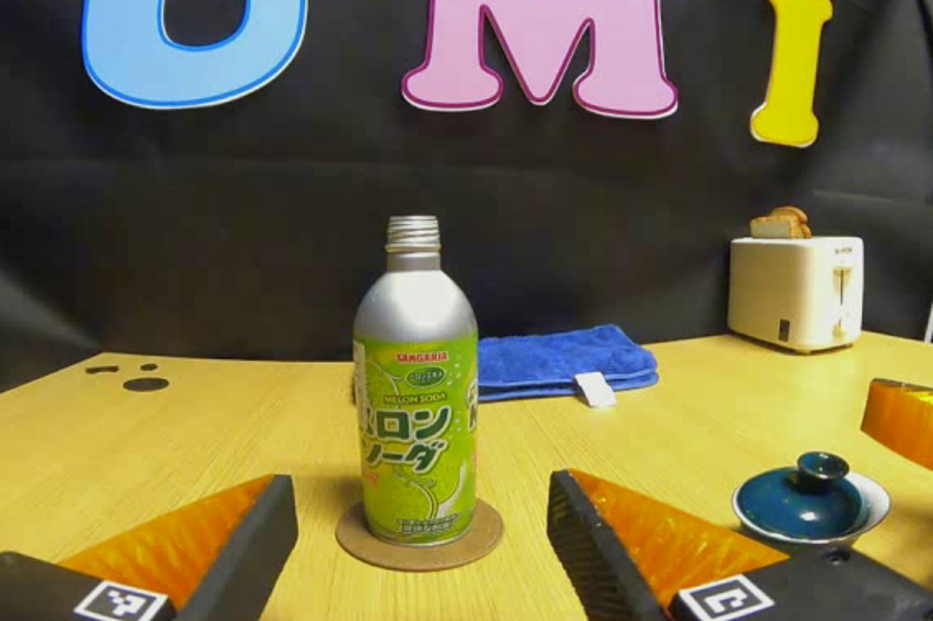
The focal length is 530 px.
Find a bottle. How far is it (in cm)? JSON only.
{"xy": [416, 394], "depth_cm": 24.5}
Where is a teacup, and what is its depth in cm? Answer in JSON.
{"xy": [810, 504], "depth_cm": 15.6}
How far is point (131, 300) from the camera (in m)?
0.63
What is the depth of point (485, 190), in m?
0.64
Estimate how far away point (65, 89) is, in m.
0.54
